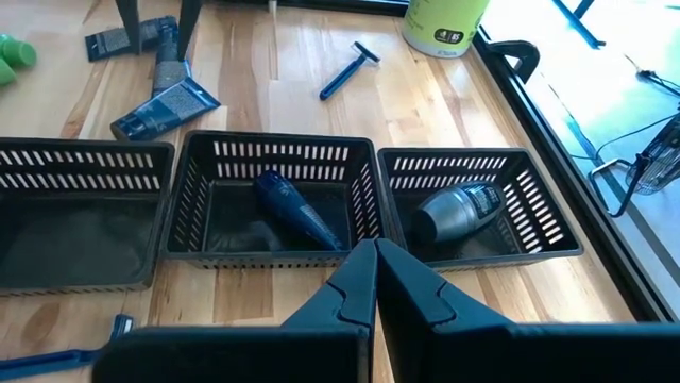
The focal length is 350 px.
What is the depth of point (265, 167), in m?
0.31
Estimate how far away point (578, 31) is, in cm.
264.1
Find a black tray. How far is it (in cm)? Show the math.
Pixel: (83, 187)
Opposite edges: (86, 140), (86, 292)
Size in the image = 292 - 140 = 152 px
True size ≈ 10.8 cm
Distance from the camera = focal length · true size / size in the image = 350 · 10.8 / 152 = 24.9 cm
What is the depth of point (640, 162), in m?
1.38
